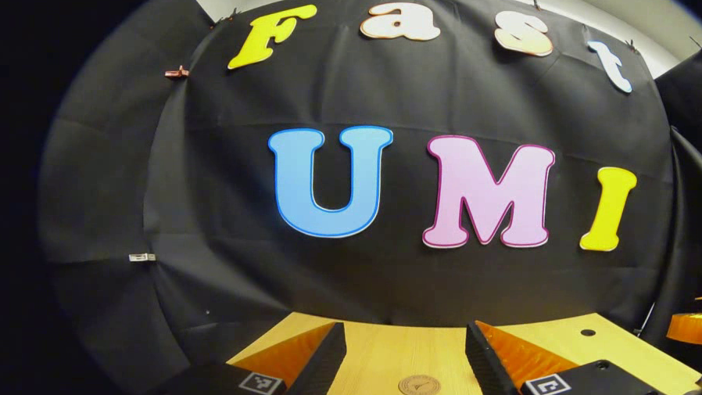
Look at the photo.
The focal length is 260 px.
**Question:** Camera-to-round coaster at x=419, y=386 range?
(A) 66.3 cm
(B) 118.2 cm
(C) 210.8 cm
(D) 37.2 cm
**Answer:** D

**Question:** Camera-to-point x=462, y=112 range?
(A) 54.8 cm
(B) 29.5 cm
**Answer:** A

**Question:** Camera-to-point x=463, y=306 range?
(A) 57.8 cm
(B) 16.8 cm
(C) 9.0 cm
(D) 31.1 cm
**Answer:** A

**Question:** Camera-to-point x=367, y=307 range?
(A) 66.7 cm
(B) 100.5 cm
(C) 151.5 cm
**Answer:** A

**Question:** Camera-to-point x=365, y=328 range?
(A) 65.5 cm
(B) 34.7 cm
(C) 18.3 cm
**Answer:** A

